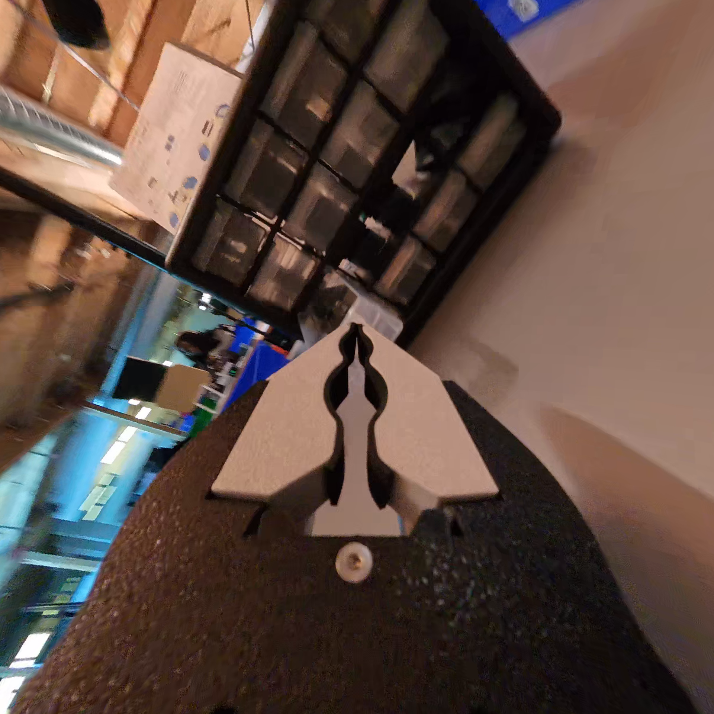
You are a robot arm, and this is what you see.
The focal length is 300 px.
Of the two, point (321, 500) and the person at (197, 344), the farther is the person at (197, 344).
The camera sees point (614, 311) at a depth of 145 mm.
From the look of it, the cardboard box at (177, 131) is 552 mm from the camera.
Measured from the camera, the beige table at (598, 309) is 153 mm away.
Measured from the camera, the farther of the black cabinet at (541, 116) and point (1, 74) is point (1, 74).
Point (245, 406) appears at a camera distance of 87 mm.
The range from the camera to point (282, 139) is 212 mm.
